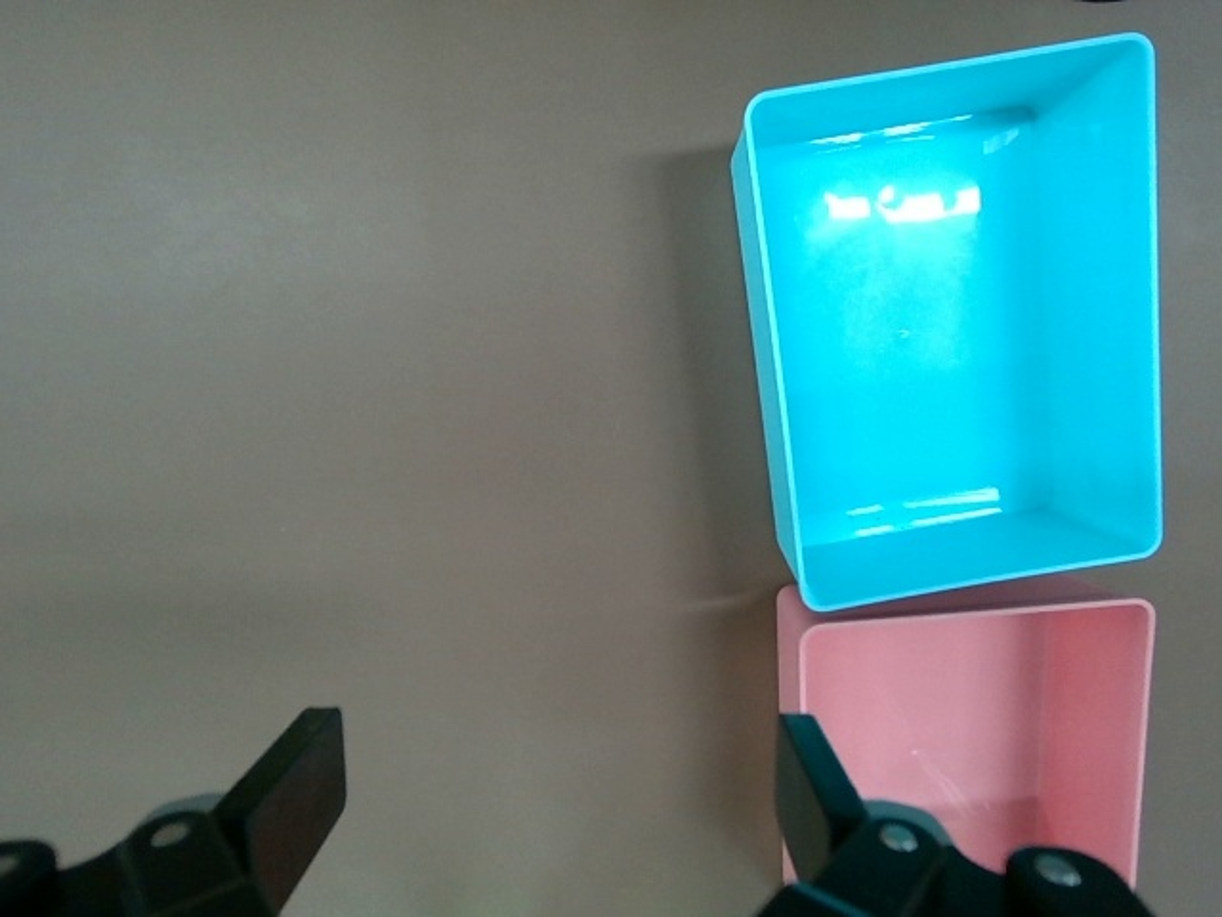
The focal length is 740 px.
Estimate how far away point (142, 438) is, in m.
0.539
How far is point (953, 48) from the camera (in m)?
0.514
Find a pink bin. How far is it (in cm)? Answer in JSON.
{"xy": [990, 707], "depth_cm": 59.3}
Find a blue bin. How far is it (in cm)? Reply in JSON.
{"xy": [948, 218], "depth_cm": 53.3}
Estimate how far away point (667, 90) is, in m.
0.513
